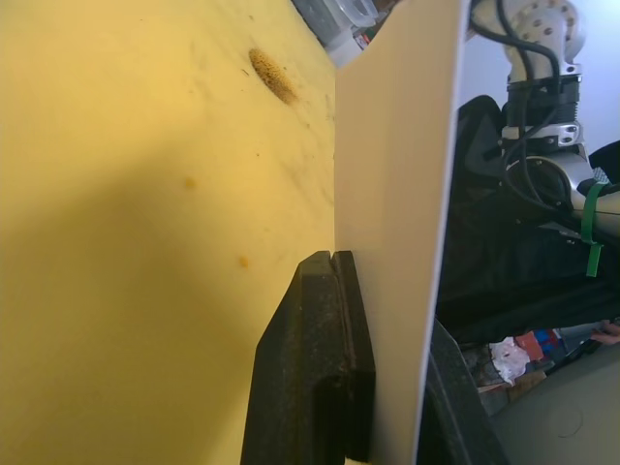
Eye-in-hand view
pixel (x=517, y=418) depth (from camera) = 22.5 cm.
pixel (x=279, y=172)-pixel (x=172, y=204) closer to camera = Pixel (x=172, y=204).
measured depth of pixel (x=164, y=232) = 12.9 cm.
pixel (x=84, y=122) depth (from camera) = 12.4 cm.
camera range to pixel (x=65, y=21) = 13.7 cm.
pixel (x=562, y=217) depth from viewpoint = 34.9 cm.
